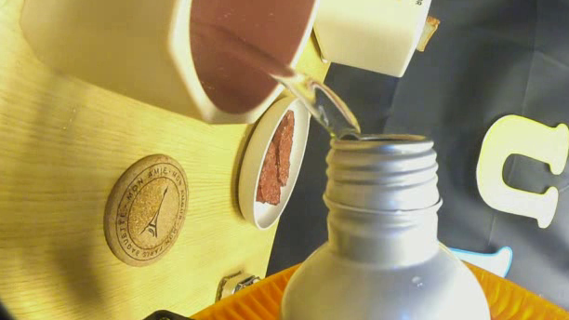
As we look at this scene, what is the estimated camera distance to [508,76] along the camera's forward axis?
0.62m

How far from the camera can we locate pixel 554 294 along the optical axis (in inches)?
22.92

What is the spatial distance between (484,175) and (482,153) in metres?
0.07

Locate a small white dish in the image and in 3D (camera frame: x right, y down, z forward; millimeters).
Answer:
[249, 185], at (-36, 29, 310)

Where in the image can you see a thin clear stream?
(319, 101)

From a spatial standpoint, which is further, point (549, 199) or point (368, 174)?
point (549, 199)

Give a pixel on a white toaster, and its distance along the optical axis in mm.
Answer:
(375, 15), 326 mm

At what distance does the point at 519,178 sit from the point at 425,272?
77.7cm

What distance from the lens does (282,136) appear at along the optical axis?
390mm

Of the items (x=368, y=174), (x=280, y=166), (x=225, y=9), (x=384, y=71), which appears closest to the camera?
(x=368, y=174)

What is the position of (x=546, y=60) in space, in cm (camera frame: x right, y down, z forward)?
(74.2, -34.7, 60.3)

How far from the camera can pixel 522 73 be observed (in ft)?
2.02

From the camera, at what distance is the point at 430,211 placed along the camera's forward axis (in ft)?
0.25

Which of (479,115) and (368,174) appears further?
(479,115)

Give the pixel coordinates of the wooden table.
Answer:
(34, 171)

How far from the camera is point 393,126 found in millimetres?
664

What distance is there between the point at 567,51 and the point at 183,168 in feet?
3.56

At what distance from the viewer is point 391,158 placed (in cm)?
7.2

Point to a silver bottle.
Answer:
[384,301]

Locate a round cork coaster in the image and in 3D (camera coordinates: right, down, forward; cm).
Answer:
(146, 209), at (-9.1, 3.5, 17.8)

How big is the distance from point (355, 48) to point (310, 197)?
391 millimetres

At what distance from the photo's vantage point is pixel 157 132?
18.2 cm

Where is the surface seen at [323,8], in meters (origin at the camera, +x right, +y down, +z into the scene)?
(0.035, -0.217, 0.342)
